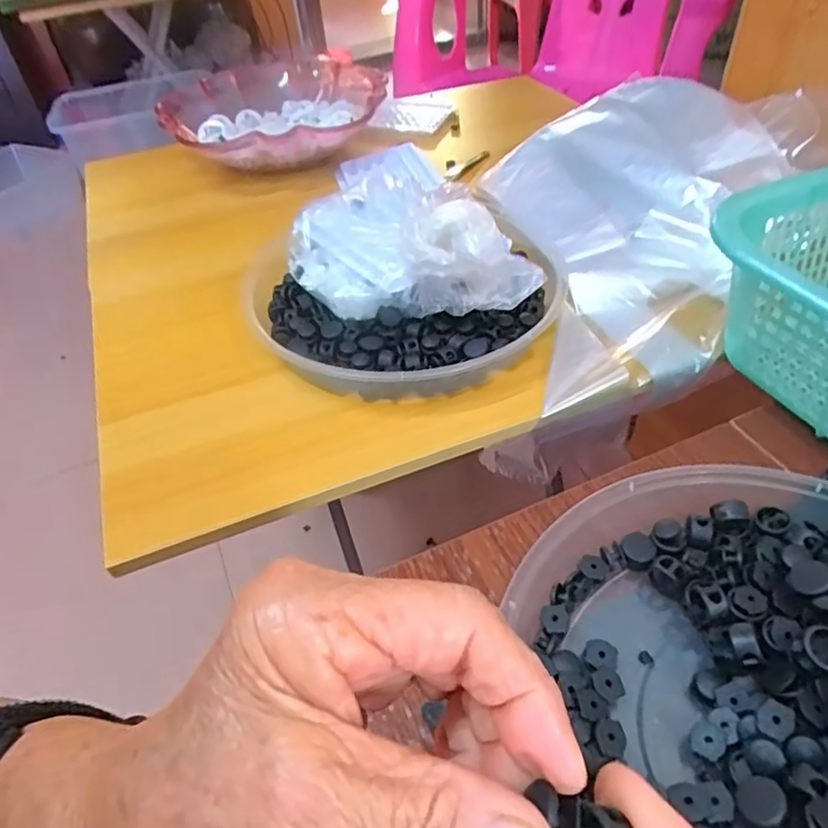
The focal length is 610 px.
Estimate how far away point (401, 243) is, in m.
0.406
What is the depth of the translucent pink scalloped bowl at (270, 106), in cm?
72.4
